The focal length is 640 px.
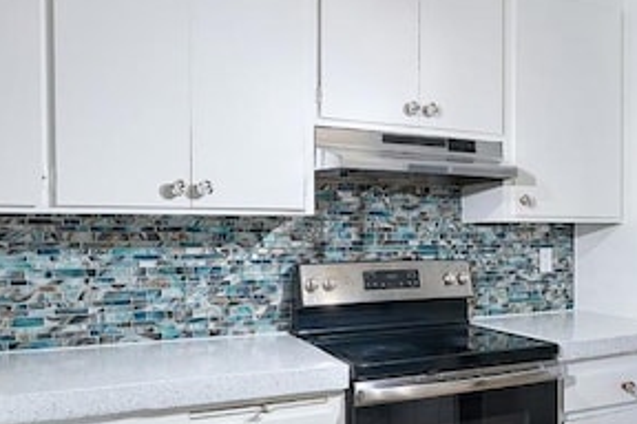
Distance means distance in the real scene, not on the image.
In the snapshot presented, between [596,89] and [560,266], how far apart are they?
82 centimetres

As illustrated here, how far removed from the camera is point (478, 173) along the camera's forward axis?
2.22 meters

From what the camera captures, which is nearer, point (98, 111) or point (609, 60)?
point (98, 111)

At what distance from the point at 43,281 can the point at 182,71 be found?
78cm

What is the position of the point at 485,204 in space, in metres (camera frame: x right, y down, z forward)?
(0.68, -0.03, 2.47)

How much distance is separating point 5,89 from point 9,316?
0.69 meters

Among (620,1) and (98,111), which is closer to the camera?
(98,111)

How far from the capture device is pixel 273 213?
2063mm

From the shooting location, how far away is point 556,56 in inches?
96.9

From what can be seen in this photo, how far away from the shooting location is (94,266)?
216 centimetres

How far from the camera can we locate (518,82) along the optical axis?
7.85 ft

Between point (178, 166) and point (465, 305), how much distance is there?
1.24m

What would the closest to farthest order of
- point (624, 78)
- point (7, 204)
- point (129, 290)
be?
1. point (7, 204)
2. point (129, 290)
3. point (624, 78)

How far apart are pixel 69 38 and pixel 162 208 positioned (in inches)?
20.2

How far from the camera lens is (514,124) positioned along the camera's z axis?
7.82ft

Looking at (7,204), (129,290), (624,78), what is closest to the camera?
(7,204)

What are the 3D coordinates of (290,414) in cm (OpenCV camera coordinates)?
(-6, 55, 174)

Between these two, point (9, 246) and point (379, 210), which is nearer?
point (9, 246)

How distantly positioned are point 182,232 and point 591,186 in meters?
1.61

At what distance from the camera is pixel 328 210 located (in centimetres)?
242

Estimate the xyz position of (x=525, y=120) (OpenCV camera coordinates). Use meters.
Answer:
(0.81, -0.36, 2.40)

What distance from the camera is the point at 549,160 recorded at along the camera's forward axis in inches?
96.0

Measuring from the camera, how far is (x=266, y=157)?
2.05m
